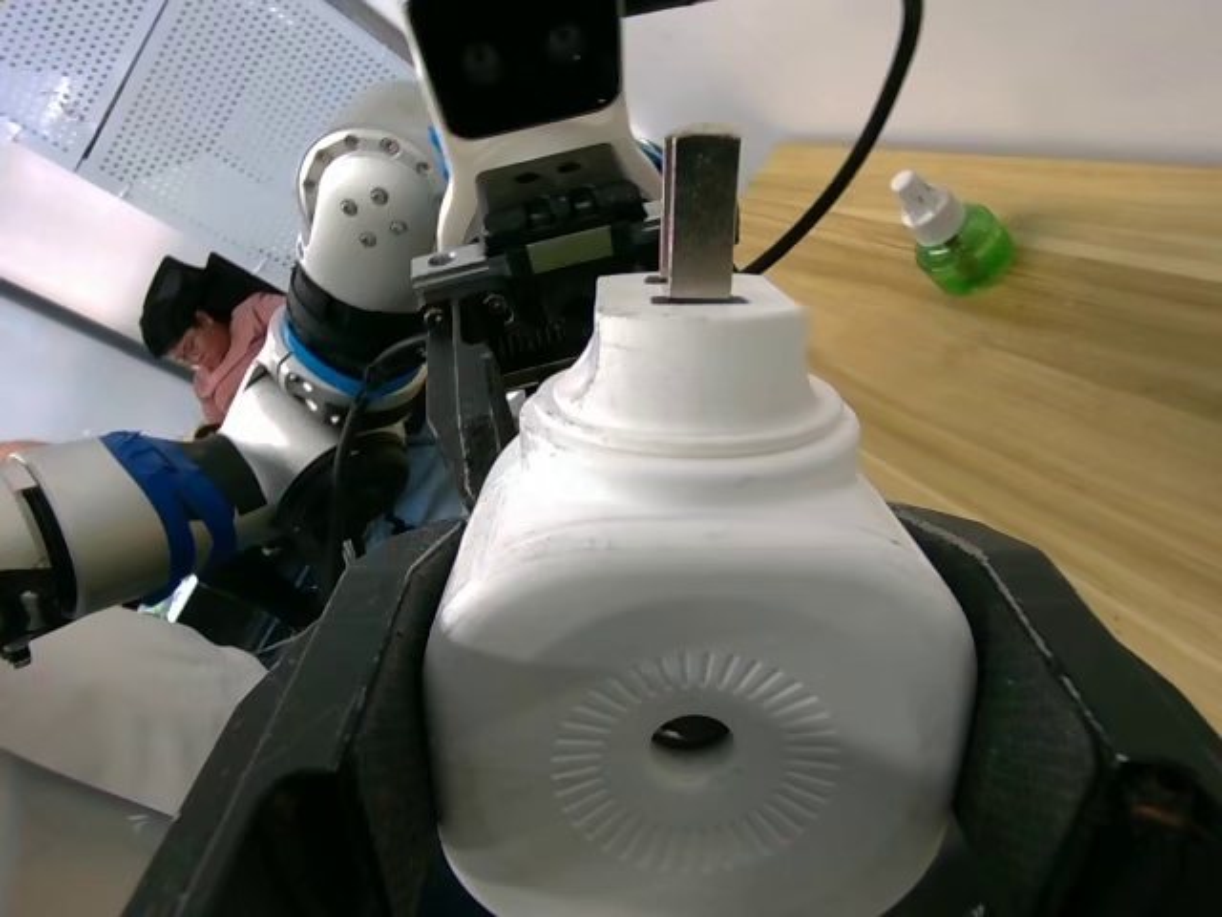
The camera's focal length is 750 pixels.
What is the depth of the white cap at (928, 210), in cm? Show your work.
Physical span ≈ 4.6 cm
Endpoints: (895, 177), (953, 235)
Span in pixels = √((953 − 895)² + (235 − 177)²) = 82 px
Distance from the camera = focal length × physical span / span in pixels = 750 × 4.6 / 82 = 42.1 cm
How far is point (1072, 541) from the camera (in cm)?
32.5
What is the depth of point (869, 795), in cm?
7.6
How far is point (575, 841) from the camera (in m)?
0.078
